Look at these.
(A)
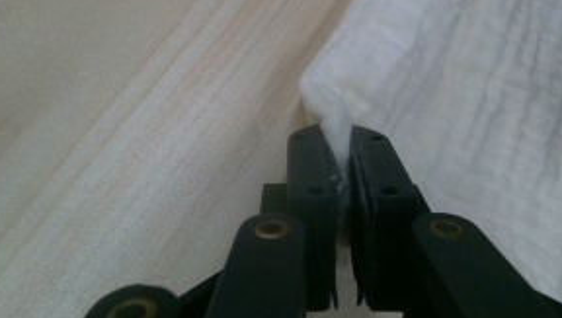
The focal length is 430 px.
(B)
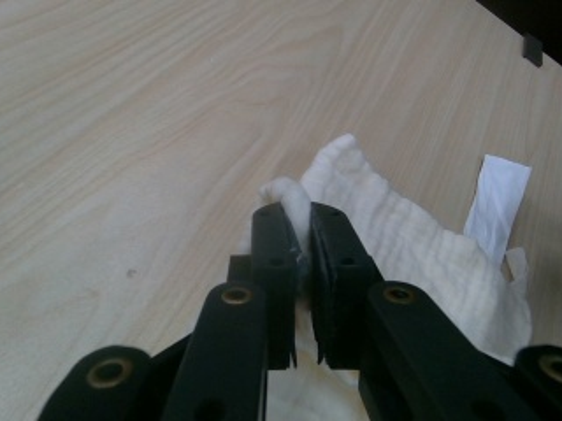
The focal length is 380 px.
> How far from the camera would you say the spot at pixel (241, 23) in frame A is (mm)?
126
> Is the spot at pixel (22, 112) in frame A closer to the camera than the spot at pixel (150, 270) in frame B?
Yes
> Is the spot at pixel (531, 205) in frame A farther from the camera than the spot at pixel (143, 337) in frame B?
No
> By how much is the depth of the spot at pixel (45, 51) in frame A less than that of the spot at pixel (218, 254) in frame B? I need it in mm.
53
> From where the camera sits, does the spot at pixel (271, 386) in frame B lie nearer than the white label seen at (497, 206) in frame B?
Yes
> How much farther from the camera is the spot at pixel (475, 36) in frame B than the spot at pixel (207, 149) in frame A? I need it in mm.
242
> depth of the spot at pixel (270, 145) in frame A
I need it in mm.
115
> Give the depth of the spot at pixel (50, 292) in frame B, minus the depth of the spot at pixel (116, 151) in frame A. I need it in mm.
26
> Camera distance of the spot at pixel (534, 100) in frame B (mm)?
340
